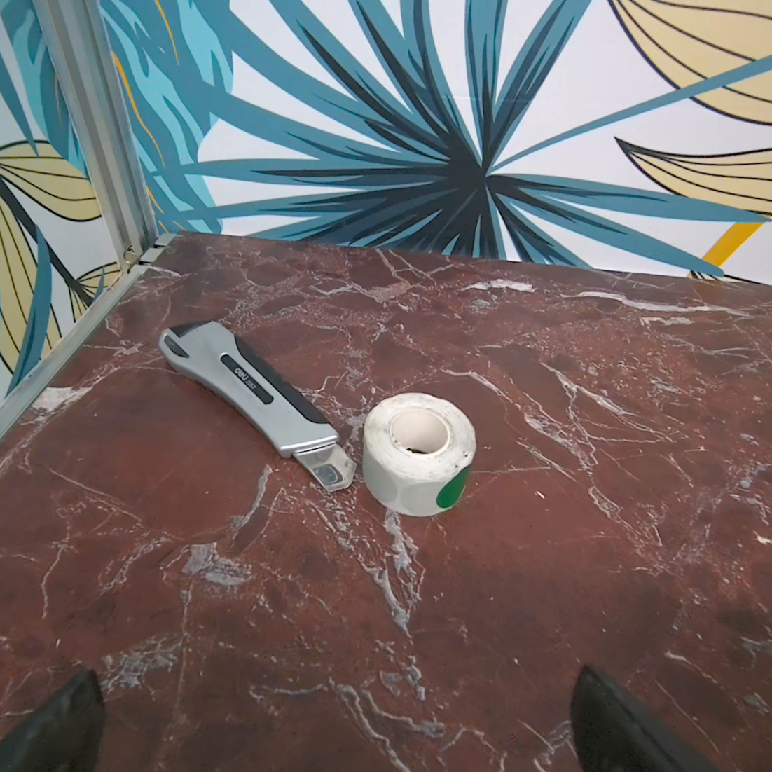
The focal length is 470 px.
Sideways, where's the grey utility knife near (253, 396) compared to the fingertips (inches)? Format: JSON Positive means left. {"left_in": 1.7}
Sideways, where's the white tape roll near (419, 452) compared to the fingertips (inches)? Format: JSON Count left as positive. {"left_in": -1.8}
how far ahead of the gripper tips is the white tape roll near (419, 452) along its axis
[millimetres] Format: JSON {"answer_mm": 145}
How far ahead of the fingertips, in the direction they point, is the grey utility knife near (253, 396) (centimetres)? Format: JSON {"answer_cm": 18.0}
